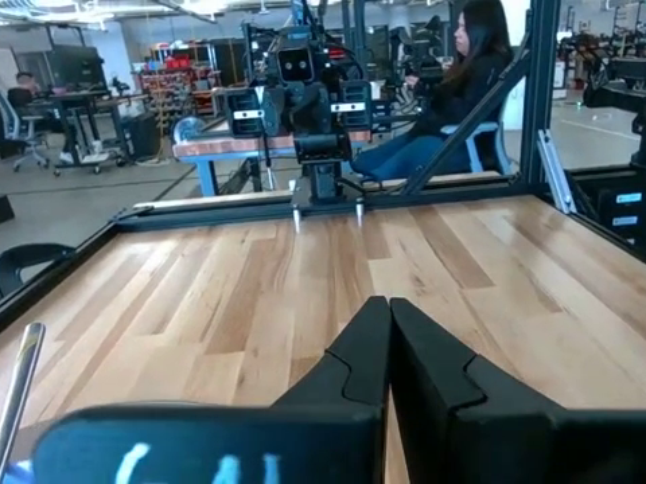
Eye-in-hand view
When the spot at pixel 19,151 and the spot at pixel 176,214 are compared by camera distance, the farther is the spot at pixel 19,151.
The spot at pixel 314,311 sits 48 centimeters from the camera.
The spot at pixel 506,256 sits 55 centimeters from the camera.
Along the camera's viewing axis, the spot at pixel 170,27 is 461 centimeters out.
Between the spot at pixel 466,57 and the spot at pixel 70,96, the nearer to the camera turns out to be the spot at pixel 466,57.
